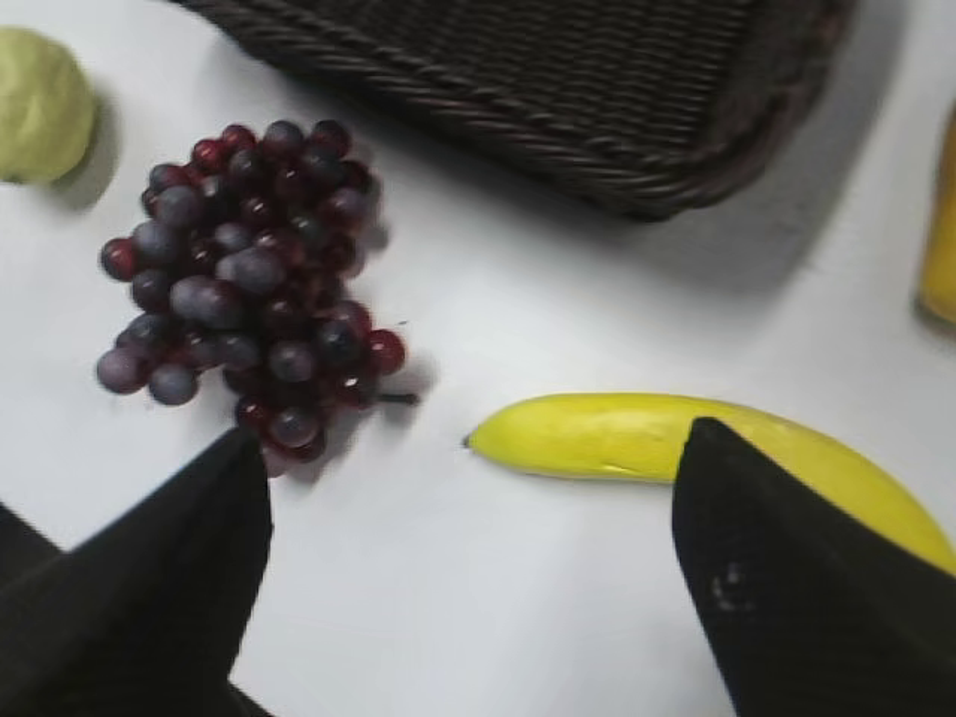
[request] Figure out the distance from the fingertips to the grape at column 247, row 284.
[reply] About 17.1cm straight-line.
[request] As the gripper's camera sees it, which way, up or down, to aim at the basket at column 598, row 91?
[reply] Up, in the camera frame.
[request] On which side, left or right, of the fingers is the basket at column 598, row 91?
[reply] Looks like right.
[request] By how much should the gripper move forward to bring its tips level with the basket at column 598, row 91?
[reply] Around 22.4cm forward.
